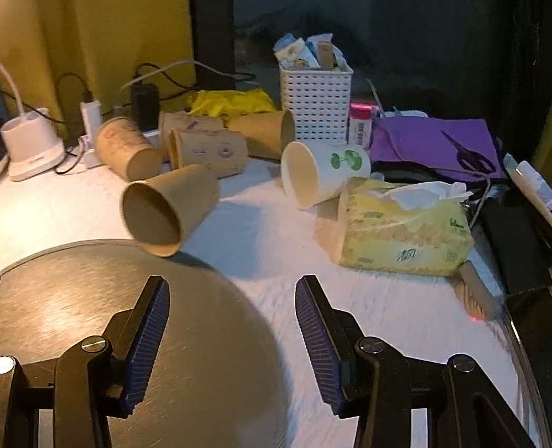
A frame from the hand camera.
pixel column 227, row 74 compared to pixel column 232, row 430, nearer: pixel column 232, row 430
pixel column 152, row 33 depth (mm): 383
pixel column 370, row 37 z-depth (mm): 596
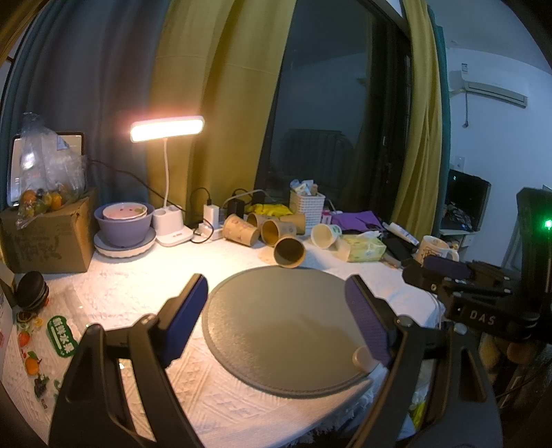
pixel column 216, row 340 compared to pixel column 106, row 149, nearer: pixel column 216, row 340
pixel column 253, row 359 depth (mm): 237
pixel column 383, row 136 z-depth (mm): 1059
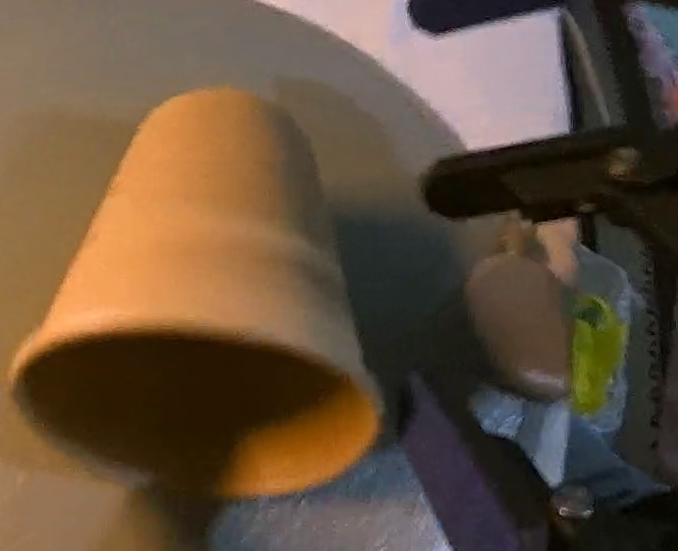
pixel column 258, row 228 compared to pixel column 385, row 255, nearer: pixel column 258, row 228
pixel column 665, row 159 depth (mm): 123
pixel column 113, row 398 z-depth (mm): 141
